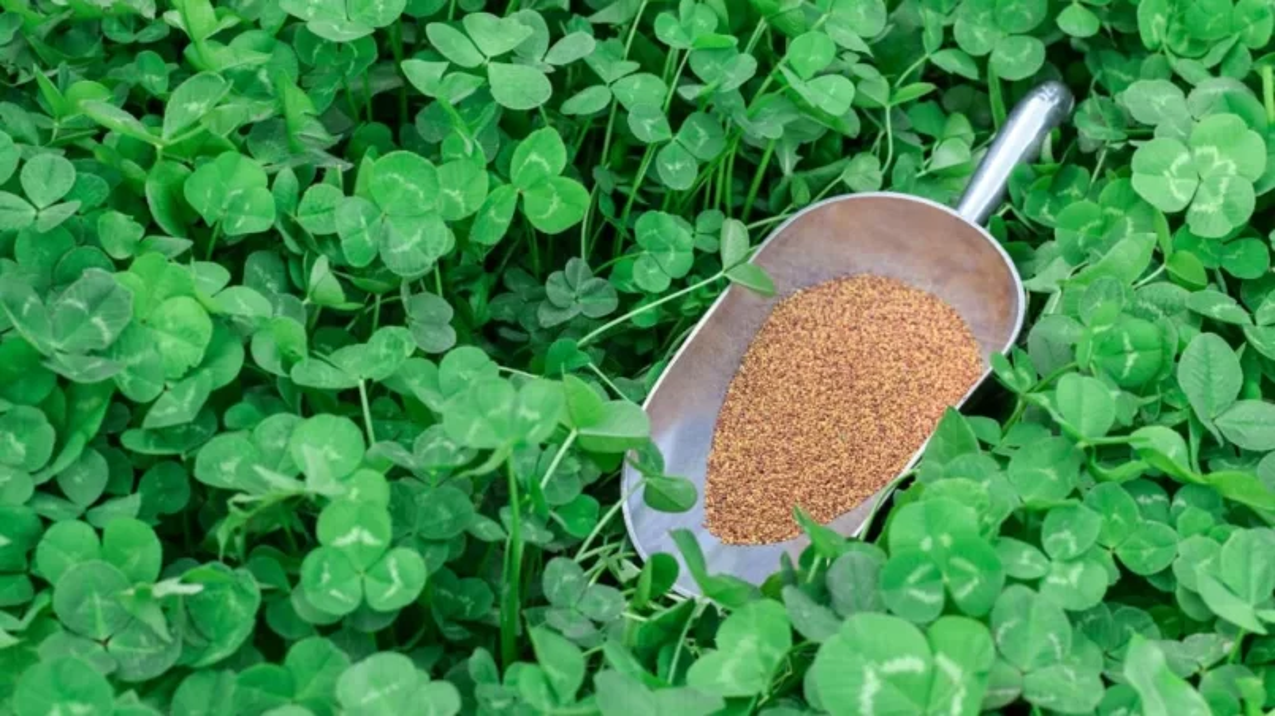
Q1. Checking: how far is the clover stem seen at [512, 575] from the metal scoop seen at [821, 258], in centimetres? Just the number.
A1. 20.1

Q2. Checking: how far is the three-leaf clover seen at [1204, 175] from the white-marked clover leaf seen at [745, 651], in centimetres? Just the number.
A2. 25.8

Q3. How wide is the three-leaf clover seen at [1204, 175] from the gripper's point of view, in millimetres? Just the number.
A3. 44

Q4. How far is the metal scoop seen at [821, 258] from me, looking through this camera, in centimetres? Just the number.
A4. 77.7

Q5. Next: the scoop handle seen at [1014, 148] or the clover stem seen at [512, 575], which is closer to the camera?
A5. clover stem

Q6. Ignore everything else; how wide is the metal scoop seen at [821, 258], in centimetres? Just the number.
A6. 8.9

